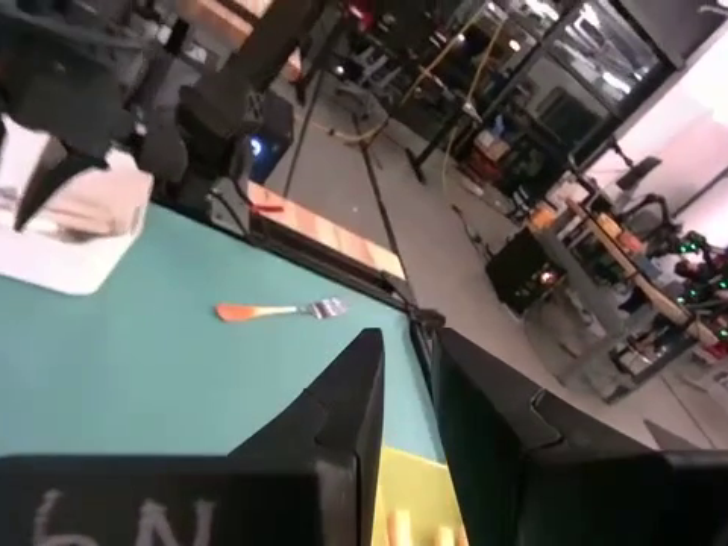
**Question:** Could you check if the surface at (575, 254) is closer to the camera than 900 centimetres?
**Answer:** Yes

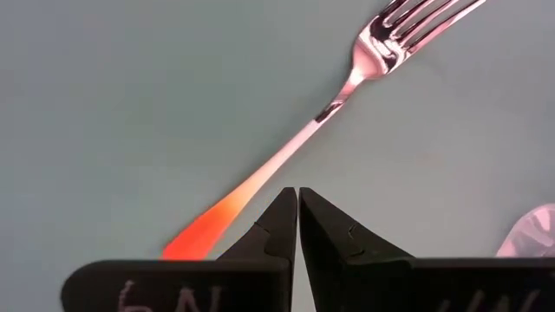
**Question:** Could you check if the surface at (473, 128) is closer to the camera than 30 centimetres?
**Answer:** Yes

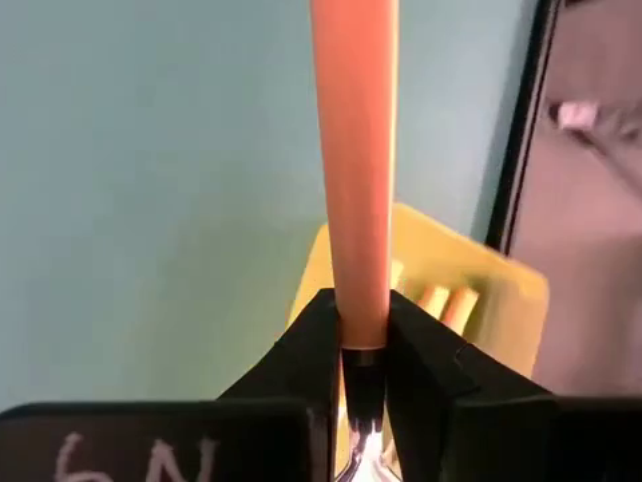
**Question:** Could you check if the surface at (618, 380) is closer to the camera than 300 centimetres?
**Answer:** Yes

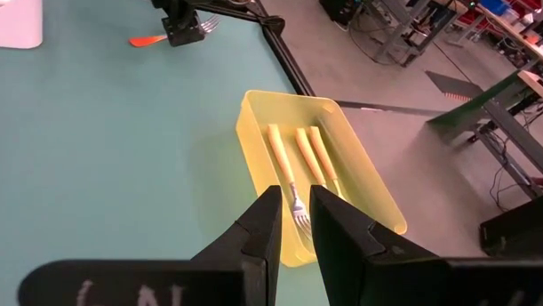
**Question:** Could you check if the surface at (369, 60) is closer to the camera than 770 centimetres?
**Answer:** Yes

